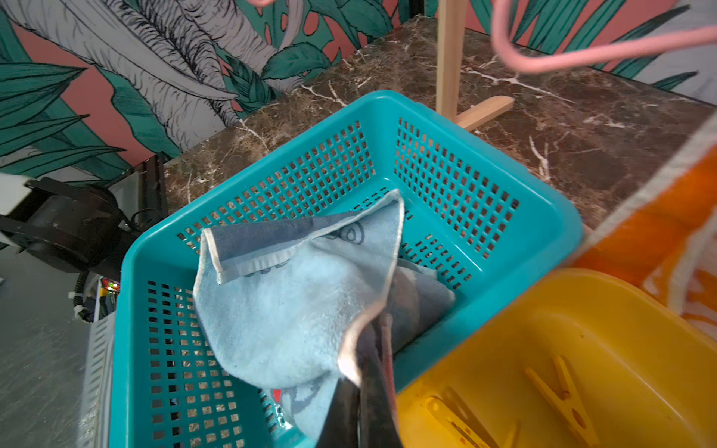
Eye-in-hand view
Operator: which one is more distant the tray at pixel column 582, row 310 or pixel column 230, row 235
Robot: pixel column 230, row 235
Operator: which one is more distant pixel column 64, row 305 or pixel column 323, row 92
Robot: pixel column 323, row 92
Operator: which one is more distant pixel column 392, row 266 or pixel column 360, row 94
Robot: pixel column 360, row 94
